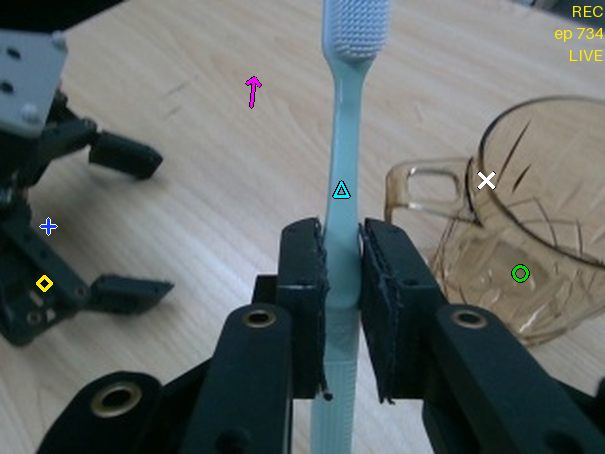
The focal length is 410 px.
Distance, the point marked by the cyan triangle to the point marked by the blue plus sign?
About 235 millimeters.
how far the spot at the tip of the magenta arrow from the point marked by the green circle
About 258 millimeters.
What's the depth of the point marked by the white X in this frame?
About 140 millimeters.
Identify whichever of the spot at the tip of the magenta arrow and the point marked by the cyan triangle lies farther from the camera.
The spot at the tip of the magenta arrow.
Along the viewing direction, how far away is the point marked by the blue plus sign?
About 261 millimeters.
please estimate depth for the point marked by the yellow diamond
About 183 millimeters.
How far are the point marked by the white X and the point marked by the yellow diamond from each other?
About 188 millimeters.
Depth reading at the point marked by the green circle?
About 143 millimeters.
